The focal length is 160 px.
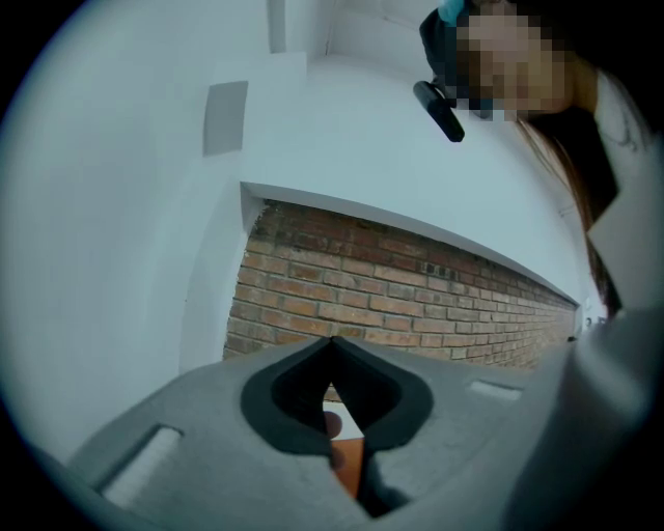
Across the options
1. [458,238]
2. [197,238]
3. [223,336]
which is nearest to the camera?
[197,238]

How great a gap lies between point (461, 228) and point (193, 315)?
35.46 inches

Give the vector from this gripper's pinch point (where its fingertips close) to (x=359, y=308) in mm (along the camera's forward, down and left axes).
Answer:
(425, 106, -89)

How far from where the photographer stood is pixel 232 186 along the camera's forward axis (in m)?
0.390

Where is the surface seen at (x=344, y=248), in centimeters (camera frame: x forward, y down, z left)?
(56.9, -5.6, -4.7)

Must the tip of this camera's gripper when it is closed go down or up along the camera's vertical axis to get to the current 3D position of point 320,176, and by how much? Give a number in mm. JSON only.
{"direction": "up", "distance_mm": 318}

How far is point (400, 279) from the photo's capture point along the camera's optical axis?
57.3 centimetres

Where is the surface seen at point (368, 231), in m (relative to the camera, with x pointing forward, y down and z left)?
(0.594, -0.124, -0.144)

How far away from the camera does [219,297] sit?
0.420 m

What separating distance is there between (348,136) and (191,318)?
770mm

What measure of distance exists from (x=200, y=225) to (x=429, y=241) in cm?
81.8

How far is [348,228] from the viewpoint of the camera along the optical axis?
1.922ft

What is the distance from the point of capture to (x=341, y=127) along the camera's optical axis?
1.637 ft

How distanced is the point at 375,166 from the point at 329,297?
47.9cm

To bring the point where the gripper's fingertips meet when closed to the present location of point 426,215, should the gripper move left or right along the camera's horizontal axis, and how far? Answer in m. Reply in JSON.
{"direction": "right", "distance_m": 0.312}

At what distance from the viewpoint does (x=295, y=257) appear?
1.772 ft

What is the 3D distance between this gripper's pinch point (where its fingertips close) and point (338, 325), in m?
0.433

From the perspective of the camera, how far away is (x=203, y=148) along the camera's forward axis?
0.343 metres

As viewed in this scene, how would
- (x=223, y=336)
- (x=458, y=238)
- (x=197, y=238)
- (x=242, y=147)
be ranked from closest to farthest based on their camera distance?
(x=197, y=238), (x=242, y=147), (x=223, y=336), (x=458, y=238)

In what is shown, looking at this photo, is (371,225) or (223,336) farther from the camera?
(371,225)

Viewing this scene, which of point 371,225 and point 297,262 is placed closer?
point 297,262

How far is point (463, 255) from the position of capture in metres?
0.636

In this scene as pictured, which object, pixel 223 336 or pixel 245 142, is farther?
pixel 223 336

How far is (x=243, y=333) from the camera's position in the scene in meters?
0.465

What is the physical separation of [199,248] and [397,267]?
64.1 cm

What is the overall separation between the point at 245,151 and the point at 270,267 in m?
0.387

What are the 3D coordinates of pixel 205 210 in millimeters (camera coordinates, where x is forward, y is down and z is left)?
(333, -140, 330)
